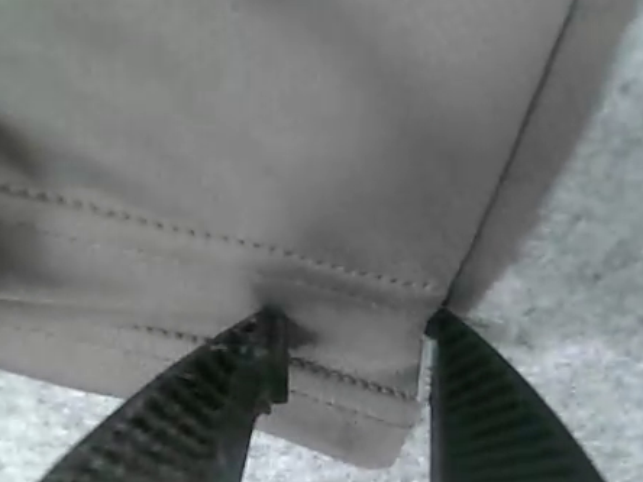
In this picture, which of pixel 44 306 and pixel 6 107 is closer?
pixel 6 107

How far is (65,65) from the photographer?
0.321ft

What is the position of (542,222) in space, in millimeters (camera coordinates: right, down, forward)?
(36, -3, 107)

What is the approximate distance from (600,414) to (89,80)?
0.112 metres

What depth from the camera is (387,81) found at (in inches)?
3.74

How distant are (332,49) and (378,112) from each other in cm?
1.1

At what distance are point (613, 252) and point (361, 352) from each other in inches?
1.85

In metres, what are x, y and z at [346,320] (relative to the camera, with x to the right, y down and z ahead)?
(0.005, 0.015, 0.120)

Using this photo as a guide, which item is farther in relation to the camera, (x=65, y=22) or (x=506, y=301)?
(x=506, y=301)

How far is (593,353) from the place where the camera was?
0.122 meters

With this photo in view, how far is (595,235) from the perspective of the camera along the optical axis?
108mm

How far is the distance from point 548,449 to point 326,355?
0.046m

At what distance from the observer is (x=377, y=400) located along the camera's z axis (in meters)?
0.131

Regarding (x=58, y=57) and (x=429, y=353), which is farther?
(x=429, y=353)

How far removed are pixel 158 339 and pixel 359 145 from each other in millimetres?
56

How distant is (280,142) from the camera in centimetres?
10.2

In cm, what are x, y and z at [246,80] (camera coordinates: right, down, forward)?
(-1.1, -2.4, 9.7)

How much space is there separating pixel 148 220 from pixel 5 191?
0.025m

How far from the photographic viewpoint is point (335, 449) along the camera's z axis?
13.9cm

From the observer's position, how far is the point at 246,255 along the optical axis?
0.114m

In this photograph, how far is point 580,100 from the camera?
3.78 inches
